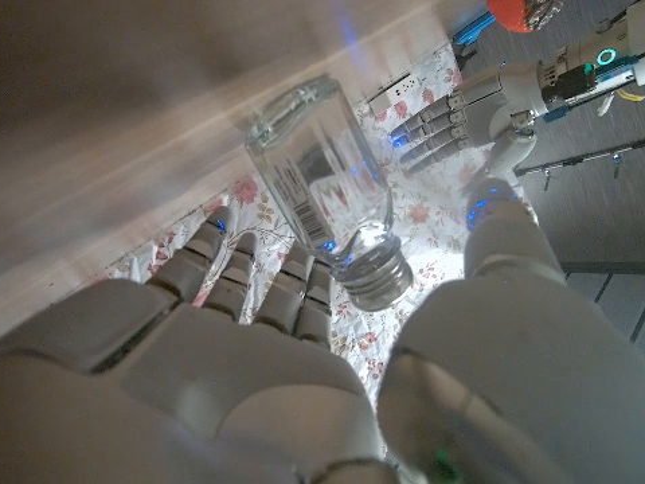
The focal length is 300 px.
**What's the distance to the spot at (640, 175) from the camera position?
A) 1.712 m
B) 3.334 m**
A) 1.712 m

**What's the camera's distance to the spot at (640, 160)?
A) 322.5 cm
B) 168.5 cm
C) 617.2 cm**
B) 168.5 cm

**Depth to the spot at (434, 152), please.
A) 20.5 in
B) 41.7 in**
A) 20.5 in

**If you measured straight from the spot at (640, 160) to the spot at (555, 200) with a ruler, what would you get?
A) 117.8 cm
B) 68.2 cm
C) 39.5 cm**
C) 39.5 cm

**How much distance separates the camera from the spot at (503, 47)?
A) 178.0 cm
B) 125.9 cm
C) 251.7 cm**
A) 178.0 cm

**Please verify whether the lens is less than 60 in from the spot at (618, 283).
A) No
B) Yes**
A) No

